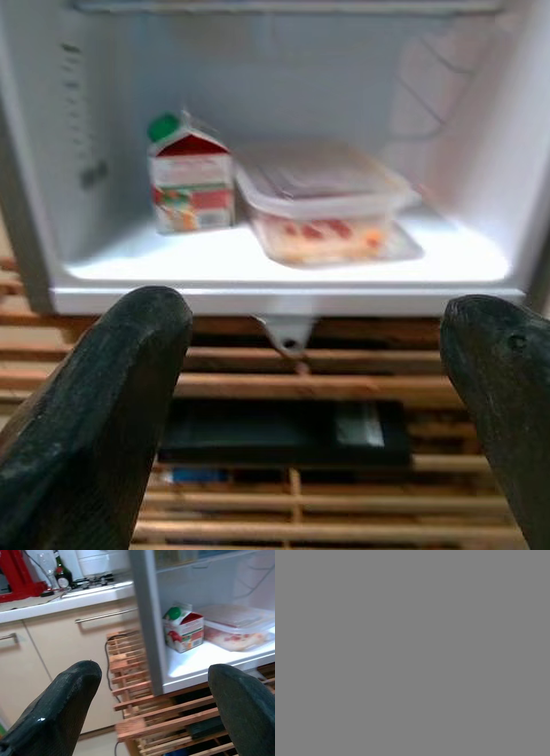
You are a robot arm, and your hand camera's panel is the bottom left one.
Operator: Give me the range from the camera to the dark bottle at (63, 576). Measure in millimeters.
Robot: Approximately 928 mm.
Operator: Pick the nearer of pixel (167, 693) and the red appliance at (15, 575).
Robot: Pixel (167, 693) is closer to the camera.
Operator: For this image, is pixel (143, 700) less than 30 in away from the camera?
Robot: Yes.
